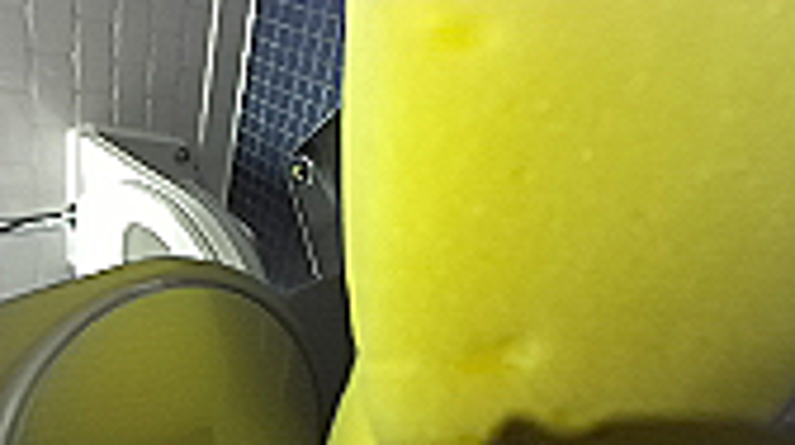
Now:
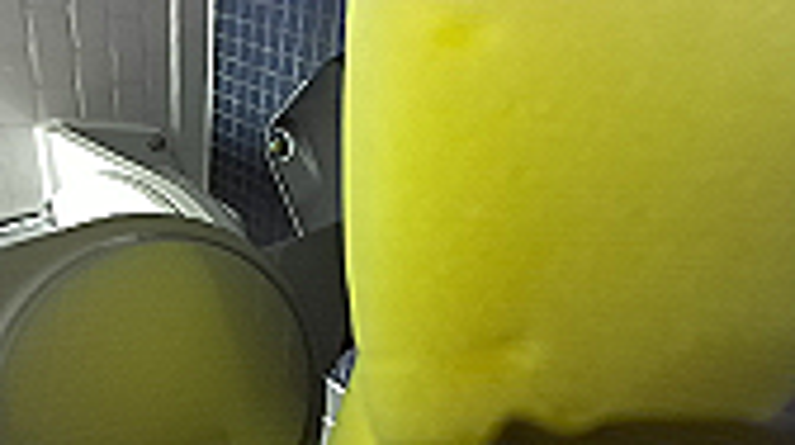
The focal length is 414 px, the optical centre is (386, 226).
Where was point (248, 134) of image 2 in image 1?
[269, 154]
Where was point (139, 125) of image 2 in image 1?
[167, 137]
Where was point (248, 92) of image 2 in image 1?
[276, 115]
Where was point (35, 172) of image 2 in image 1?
[62, 175]
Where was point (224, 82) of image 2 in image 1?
[252, 101]
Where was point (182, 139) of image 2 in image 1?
[206, 154]
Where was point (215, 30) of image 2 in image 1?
[250, 54]
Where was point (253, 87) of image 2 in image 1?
[281, 111]
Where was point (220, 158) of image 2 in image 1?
[239, 174]
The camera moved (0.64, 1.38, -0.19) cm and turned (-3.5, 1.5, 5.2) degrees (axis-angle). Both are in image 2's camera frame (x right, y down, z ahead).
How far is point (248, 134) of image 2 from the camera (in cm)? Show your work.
Same point in image 1: (269, 154)
Lens distortion: small
With the camera's turn undone = (269, 154) rotated by (3.5, -1.5, -5.2) degrees = (248, 139)
Disparity in y = 139 - 134 = 5 px, too small to triangulate
Depth by eye ≈ 114.3 cm
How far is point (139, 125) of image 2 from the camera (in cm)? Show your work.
Same point in image 1: (167, 137)
Lens distortion: small
With the camera's turn undone = (167, 137) rotated by (3.5, -1.5, -5.2) degrees = (141, 130)
Disparity in y = 130 - 125 = 5 px, too small to triangulate
Depth by eye ≈ 103.6 cm
